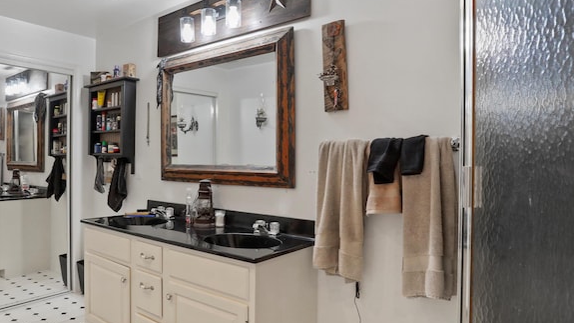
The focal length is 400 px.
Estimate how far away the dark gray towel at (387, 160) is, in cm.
181.2
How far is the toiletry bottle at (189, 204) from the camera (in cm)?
268.0
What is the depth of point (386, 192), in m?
1.819
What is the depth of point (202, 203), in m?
2.561
